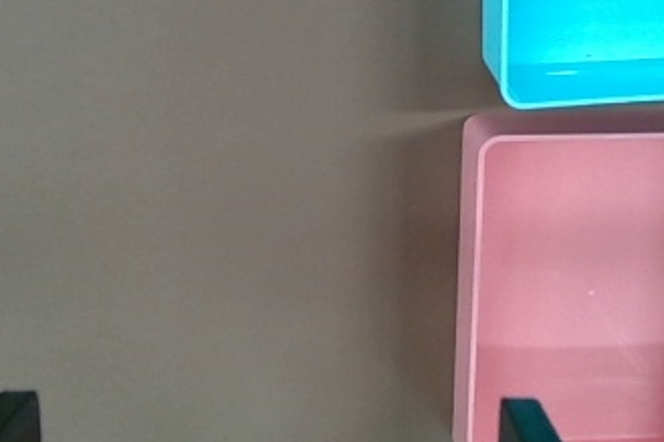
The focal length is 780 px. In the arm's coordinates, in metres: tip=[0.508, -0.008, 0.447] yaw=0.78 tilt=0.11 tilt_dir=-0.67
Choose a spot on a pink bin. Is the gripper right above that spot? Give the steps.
Pink bin: at (471, 332)
Where the gripper would land: (300, 76)
Offset right in the image ≈ 0.120 m
Offset up in the image ≈ -0.171 m
Image right, in the arm's axes = (cos(yaw), sin(yaw)) = (cos(0.78), sin(0.78)) = (0.711, 0.703)
Image up, in the arm's axes = (-sin(yaw), cos(yaw)) = (-0.703, 0.711)
Move = offset right * image right + offset up * image up = 0.120 * (0.711, 0.703) + (-0.171) * (-0.703, 0.711) = (0.206, -0.037) m
Target = tip + move = (0.508, -0.008) + (0.206, -0.037) = (0.714, -0.045) m
Distance to move = sqrt(0.206^2 + (-0.037)^2) = 0.209 m
Lined up (within 0.02 m)? 0.209 >= 0.02, so no
